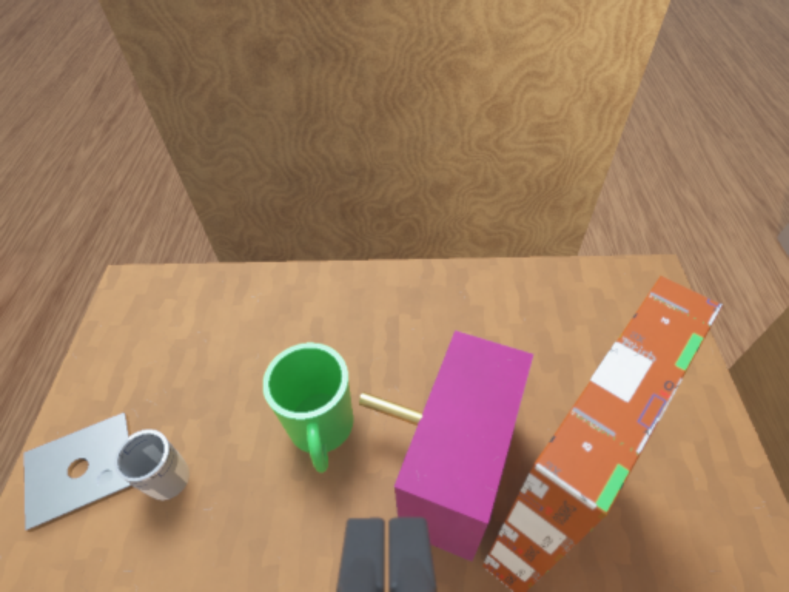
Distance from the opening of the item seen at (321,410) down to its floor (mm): 82
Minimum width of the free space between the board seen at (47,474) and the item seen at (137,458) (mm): 6
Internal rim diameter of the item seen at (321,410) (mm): 62
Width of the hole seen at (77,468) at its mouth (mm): 19
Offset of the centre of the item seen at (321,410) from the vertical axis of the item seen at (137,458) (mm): 144
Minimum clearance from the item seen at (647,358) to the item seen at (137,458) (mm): 264
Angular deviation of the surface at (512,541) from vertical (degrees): 0
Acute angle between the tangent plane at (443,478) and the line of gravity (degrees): 90
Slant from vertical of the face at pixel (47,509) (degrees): 89
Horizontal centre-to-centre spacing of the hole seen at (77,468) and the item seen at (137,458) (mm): 83
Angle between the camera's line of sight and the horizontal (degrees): 52
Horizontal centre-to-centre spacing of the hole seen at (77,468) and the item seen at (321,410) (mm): 221
